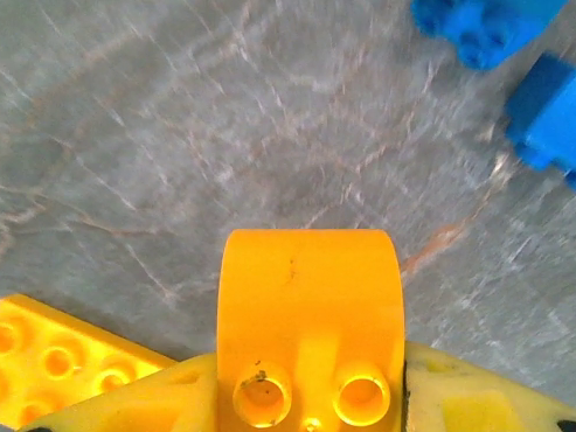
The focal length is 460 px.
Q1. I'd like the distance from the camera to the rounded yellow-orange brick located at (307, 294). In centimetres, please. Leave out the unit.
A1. 7.8

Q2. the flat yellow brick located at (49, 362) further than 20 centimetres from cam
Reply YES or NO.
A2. NO.

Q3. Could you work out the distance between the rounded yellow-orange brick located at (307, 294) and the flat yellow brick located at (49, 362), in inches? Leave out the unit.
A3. 3.5

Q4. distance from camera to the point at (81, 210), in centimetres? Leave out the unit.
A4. 14.0

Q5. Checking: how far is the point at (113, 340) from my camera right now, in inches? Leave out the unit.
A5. 5.3

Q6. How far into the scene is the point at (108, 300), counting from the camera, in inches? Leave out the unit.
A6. 5.5

